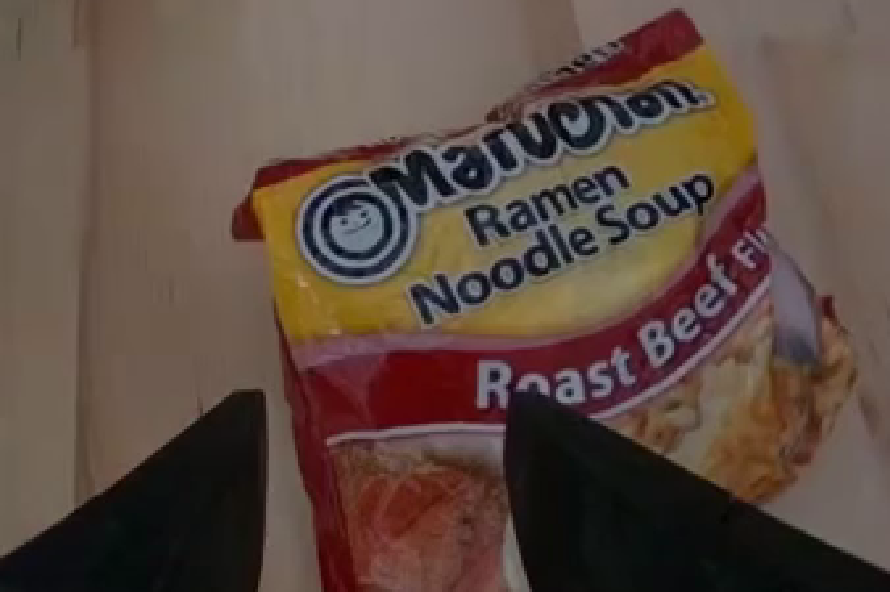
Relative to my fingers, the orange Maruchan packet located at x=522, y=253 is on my right.
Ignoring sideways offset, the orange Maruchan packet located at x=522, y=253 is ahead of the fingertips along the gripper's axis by 6.5 cm.
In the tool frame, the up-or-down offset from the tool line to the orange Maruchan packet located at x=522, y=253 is 0.4 cm up.
